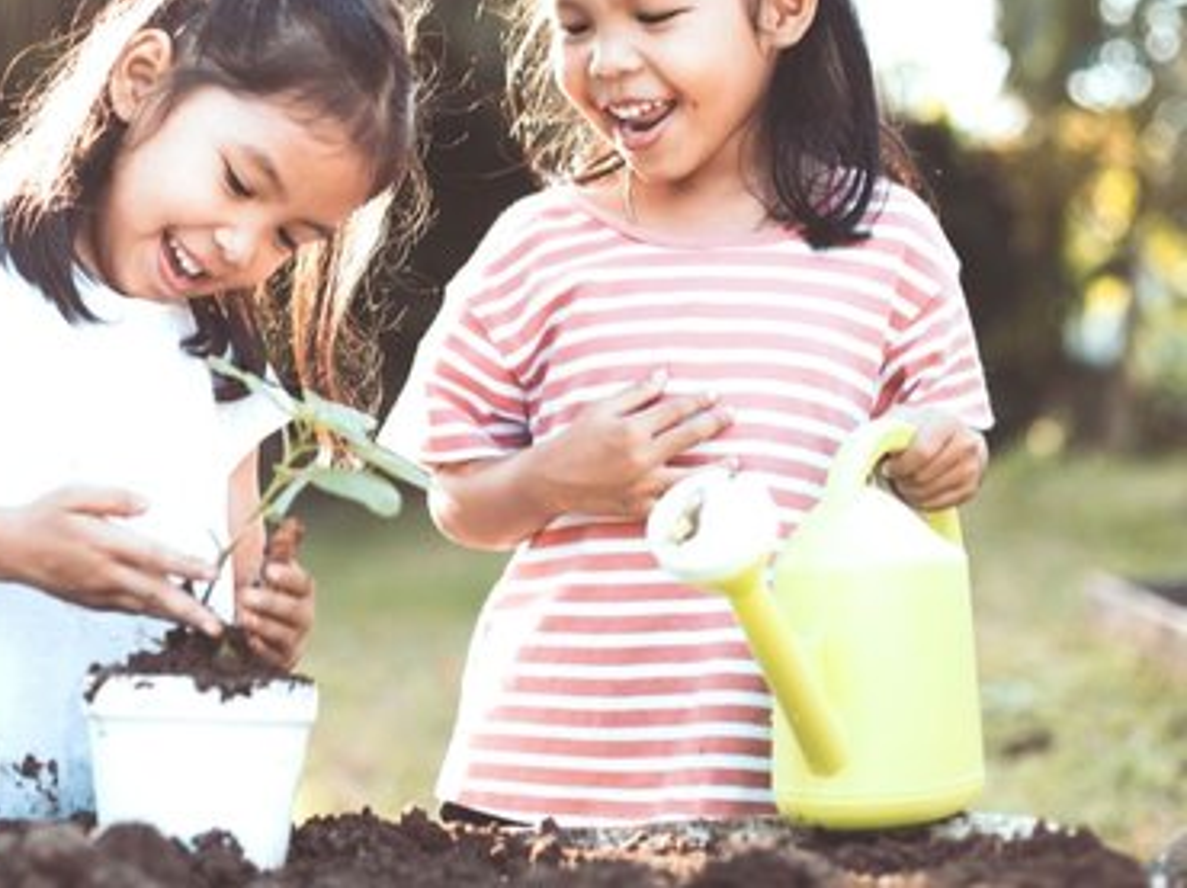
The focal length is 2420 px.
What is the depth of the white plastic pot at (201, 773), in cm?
158.5
